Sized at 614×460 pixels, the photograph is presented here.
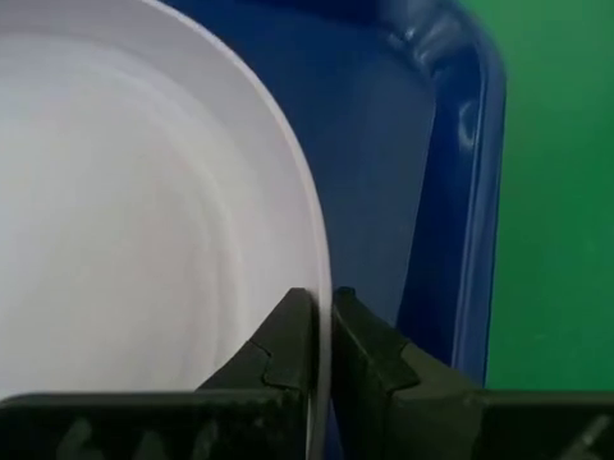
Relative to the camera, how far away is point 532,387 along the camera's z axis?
138 mm

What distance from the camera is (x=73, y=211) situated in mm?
134

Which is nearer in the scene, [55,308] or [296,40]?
[55,308]

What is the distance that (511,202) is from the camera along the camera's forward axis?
0.566 feet

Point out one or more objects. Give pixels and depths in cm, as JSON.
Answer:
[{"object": "plate", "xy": [173, 243], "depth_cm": 13.2}, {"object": "tray", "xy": [375, 217], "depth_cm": 16.0}]

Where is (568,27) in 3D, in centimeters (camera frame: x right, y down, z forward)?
(14.0, -10.9, 23.2)

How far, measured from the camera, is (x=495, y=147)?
0.502 feet

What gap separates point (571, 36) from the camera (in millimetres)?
228

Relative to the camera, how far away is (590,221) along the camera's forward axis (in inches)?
6.76

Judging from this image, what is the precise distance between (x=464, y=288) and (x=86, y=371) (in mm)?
117

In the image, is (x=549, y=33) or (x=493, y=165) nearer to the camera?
(x=493, y=165)

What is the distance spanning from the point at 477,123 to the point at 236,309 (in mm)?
116

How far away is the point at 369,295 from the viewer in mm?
145

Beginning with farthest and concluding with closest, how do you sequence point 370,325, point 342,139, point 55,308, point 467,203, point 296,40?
point 296,40, point 342,139, point 467,203, point 55,308, point 370,325

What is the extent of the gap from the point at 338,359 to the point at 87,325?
0.278 feet

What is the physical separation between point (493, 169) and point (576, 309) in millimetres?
59

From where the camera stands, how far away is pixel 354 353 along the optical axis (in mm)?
73

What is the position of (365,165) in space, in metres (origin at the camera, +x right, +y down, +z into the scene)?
(0.023, -0.026, 0.171)
